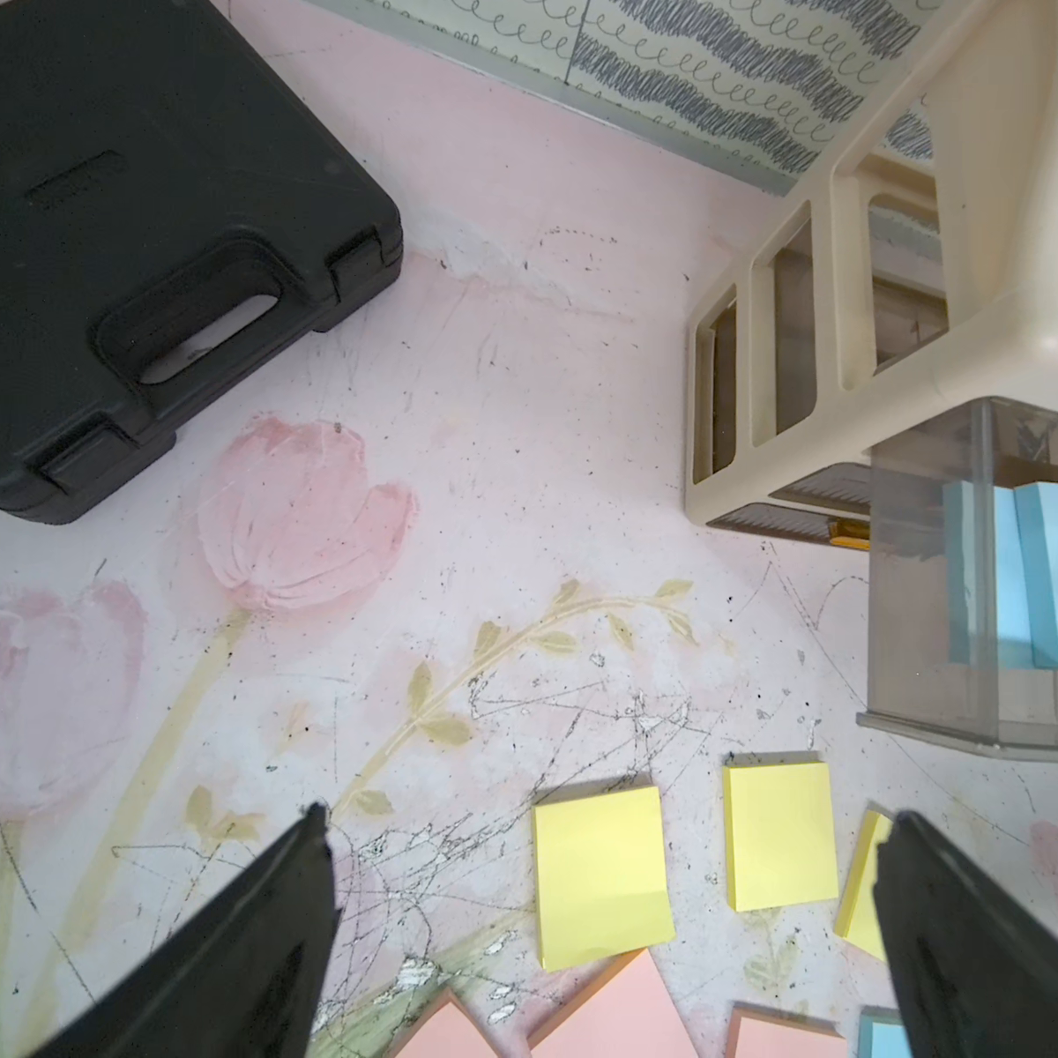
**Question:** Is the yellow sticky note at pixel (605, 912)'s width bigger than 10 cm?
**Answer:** no

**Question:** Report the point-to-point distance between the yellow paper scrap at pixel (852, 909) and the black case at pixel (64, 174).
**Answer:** around 57.6 cm

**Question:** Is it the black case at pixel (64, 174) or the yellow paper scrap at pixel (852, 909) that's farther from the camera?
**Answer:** the yellow paper scrap

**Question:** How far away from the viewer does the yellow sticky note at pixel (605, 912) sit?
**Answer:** around 33.5 cm

